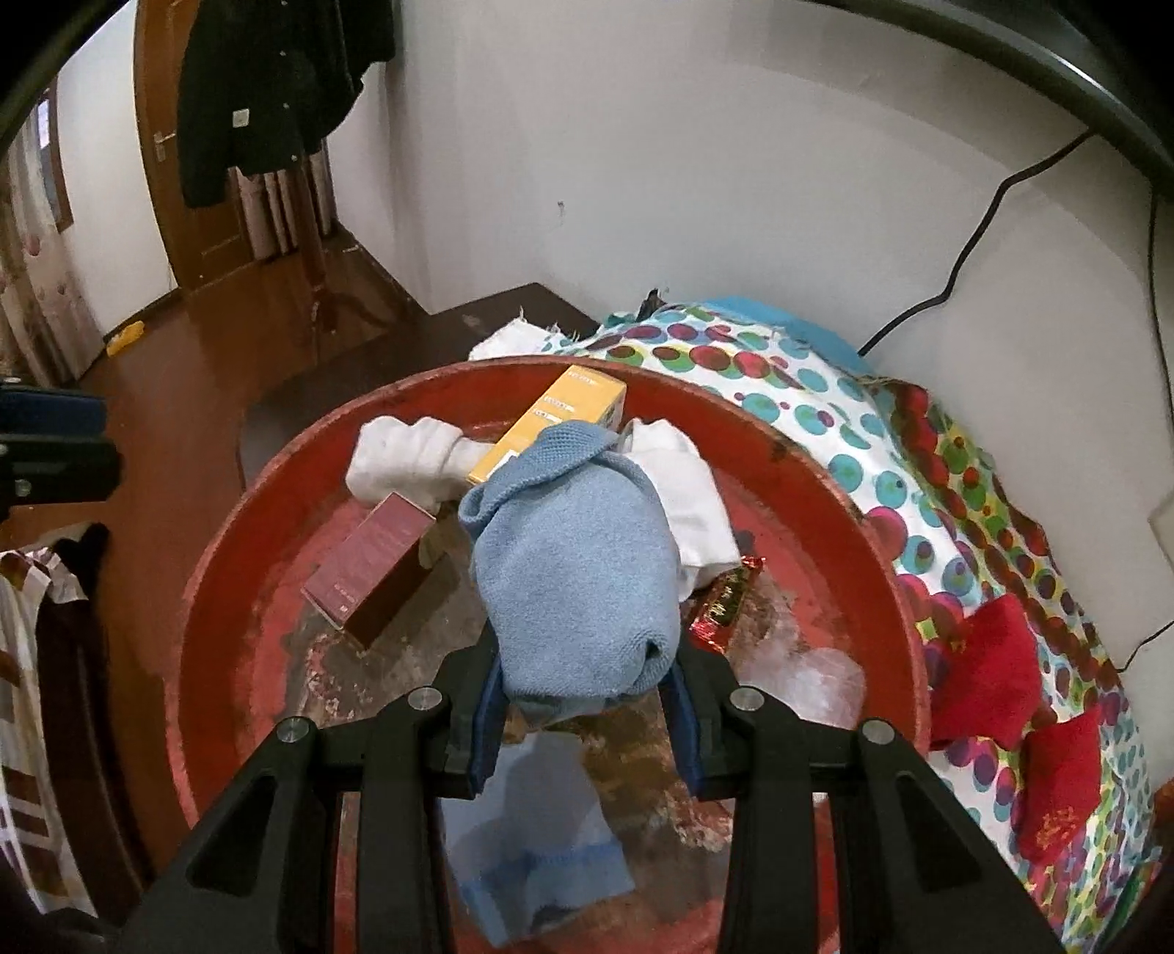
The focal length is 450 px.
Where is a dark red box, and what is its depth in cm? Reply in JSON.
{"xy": [375, 573], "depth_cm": 16.4}
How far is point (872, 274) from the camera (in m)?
0.274
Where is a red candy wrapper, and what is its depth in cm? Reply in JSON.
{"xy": [723, 606], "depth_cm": 18.1}
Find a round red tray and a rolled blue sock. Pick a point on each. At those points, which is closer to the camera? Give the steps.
Round red tray: at (221, 558), depth ≈ 15.2 cm
Rolled blue sock: at (573, 573), depth ≈ 9.4 cm
Compare the depths: 9.4 < 15.2
Closer: rolled blue sock
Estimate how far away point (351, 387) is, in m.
0.481
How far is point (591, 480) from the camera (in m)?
0.115
